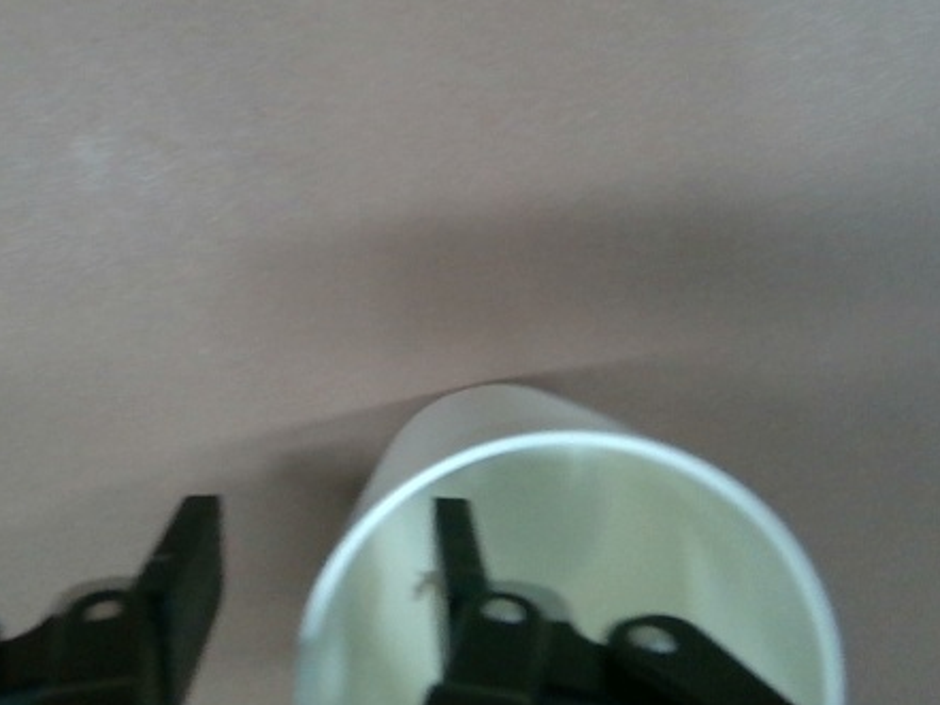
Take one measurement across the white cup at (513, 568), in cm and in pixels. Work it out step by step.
True size ≈ 7.6 cm
Edge pixels: (316, 581), (803, 551)
Size in pixels = √((803 − 316)² + (581 − 551)²) = 488 px
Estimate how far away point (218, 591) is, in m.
0.17
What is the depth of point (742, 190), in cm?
19.3
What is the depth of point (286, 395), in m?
0.20
